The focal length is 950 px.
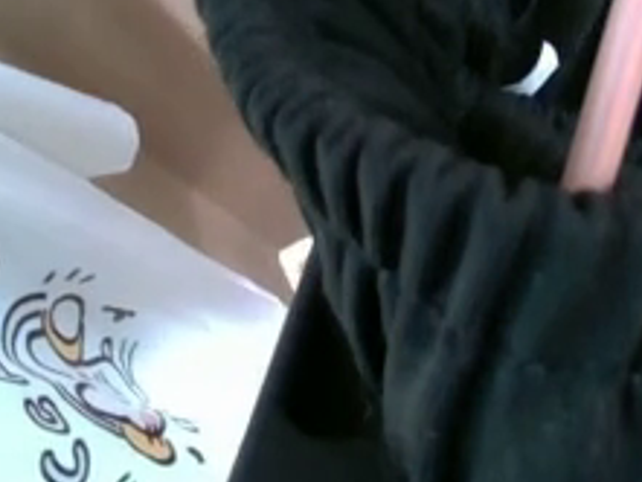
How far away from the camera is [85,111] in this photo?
27.73 inches

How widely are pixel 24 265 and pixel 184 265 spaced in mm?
214

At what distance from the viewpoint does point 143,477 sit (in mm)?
603

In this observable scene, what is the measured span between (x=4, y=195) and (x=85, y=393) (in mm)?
136

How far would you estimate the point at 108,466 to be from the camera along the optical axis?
0.574 meters

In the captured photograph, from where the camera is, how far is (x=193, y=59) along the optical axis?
1.034m

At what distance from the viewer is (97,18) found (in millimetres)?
916

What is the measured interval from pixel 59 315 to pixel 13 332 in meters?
0.058

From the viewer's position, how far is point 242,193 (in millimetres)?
1227

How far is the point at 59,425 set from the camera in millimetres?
545

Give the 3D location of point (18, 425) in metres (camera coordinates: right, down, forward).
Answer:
(-0.161, 0.098, 0.516)

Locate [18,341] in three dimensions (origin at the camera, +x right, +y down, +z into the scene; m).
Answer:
(-0.194, 0.064, 0.619)

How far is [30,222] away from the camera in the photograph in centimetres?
63.0

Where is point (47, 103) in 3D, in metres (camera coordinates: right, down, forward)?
(-0.194, -0.099, 0.676)

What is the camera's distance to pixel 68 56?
35.59 inches
